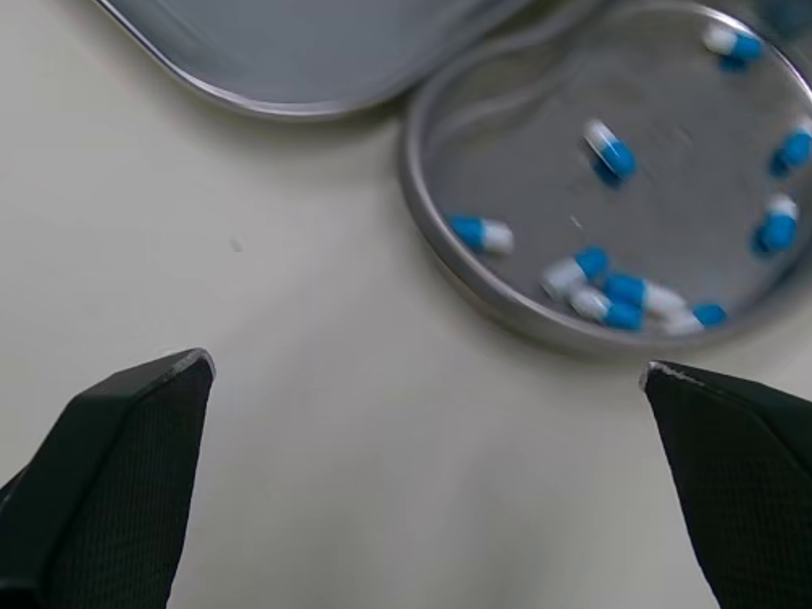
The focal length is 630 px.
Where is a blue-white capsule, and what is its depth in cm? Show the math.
Pixel: (614, 152)
Endpoints: (589, 123), (630, 173)
Size in pixels = sqrt((630 - 589)^2 + (173 - 123)^2) = 65 px
Real size: about 2.2 cm
Distance = focal length * real size / size in pixels = 630 * 2.2 / 65 = 21.3 cm
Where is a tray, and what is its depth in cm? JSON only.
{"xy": [491, 147], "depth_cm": 20.1}
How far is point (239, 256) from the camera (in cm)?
17.6
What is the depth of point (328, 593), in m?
0.141
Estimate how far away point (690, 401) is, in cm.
9.0
